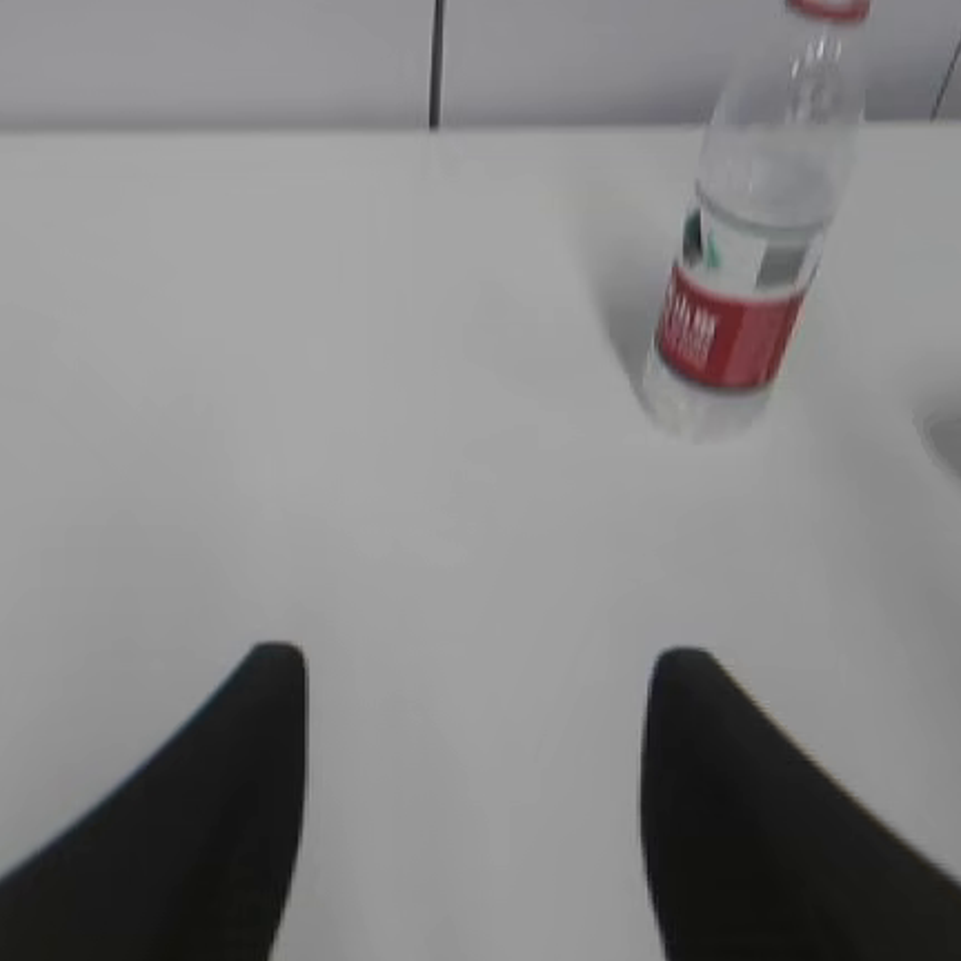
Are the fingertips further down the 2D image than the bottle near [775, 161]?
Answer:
yes
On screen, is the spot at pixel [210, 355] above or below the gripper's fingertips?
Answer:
above
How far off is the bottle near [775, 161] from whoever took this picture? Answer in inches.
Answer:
17.3
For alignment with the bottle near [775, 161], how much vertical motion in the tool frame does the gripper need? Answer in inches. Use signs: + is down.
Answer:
-0.3
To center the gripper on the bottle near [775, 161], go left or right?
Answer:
right
